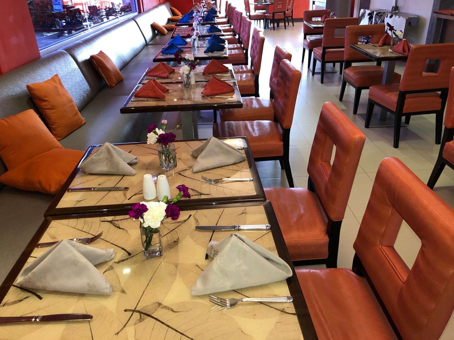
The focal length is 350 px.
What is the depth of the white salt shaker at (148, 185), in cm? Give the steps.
Opposite edges: (147, 174), (150, 200)
Actual span parallel to the image plane ≈ 9.5 cm
Apparent span = √((150 - 147)² + (200 - 174)²) = 26 px
Depth = focal length × actual span / apparent span = 350 × 9.5 / 26 = 127.9 cm
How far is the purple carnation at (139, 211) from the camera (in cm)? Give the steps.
Opposite edges: (142, 203), (134, 218)
Actual span parallel to the image plane ≈ 4.5 cm
Apparent span = √((142 - 134)² + (218 - 203)²) = 17 px
Depth = focal length × actual span / apparent span = 350 × 4.5 / 17 = 92.6 cm
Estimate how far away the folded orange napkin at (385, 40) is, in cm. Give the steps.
Opposite edges: (386, 33), (386, 45)
Actual span parallel to the image plane ≈ 13.2 cm
Apparent span = 45 - 33 = 12 px
Depth = focal length × actual span / apparent span = 350 × 13.2 / 12 = 385.0 cm
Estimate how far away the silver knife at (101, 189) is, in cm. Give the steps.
Opposite edges: (67, 190), (128, 188)
Actual span parallel to the image plane ≈ 23.9 cm
Apparent span = √((128 - 67)² + (190 - 188)²) = 61 px
Depth = focal length × actual span / apparent span = 350 × 23.9 / 61 = 137.1 cm
